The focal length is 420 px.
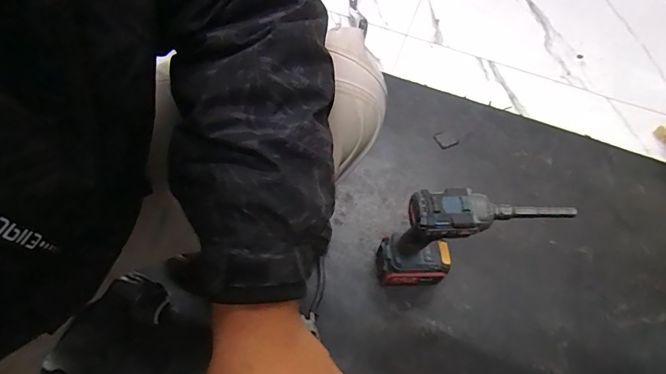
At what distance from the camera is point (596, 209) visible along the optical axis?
889 millimetres

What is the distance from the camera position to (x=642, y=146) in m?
1.004

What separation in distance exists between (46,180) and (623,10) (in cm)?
162.2

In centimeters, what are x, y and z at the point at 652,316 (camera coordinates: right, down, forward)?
(61.0, 24.7, 79.5)

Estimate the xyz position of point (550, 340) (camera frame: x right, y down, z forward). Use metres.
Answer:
(0.402, 0.284, 0.769)

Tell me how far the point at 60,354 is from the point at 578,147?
1123mm

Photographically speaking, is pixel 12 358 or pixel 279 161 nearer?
pixel 279 161

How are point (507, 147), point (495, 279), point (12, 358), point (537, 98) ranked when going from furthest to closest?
point (537, 98)
point (507, 147)
point (495, 279)
point (12, 358)

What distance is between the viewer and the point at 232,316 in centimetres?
26.9

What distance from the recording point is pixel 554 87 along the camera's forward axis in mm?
1088

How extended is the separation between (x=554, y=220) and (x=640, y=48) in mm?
698

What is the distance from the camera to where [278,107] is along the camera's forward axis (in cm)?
28.4

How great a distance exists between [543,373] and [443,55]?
77.3 centimetres

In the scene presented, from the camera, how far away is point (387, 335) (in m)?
0.745

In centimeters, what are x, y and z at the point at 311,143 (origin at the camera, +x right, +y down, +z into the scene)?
(-1.5, -3.0, 28.8)

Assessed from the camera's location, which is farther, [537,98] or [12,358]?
[537,98]

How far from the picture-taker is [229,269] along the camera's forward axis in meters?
0.272

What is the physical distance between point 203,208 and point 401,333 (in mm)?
566

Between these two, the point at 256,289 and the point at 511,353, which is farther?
the point at 511,353

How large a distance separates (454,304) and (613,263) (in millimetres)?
348

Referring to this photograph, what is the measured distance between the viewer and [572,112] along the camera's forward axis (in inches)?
41.27

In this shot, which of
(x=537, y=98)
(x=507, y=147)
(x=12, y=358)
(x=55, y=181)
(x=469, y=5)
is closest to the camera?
(x=55, y=181)

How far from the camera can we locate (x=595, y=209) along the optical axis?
890 millimetres
